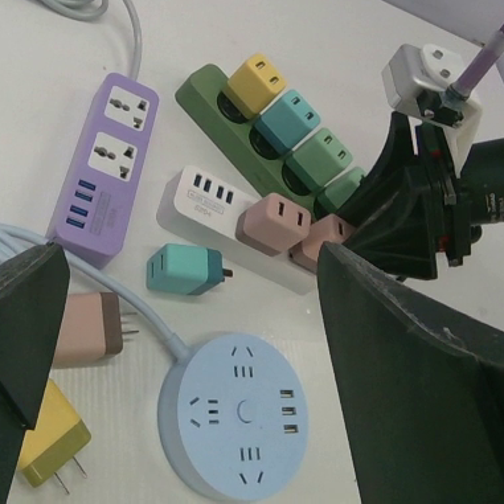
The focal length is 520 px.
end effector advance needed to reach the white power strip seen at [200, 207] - 0.169 m
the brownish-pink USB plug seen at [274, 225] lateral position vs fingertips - 0.054 m right
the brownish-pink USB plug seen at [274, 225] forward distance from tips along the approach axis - 0.151 m
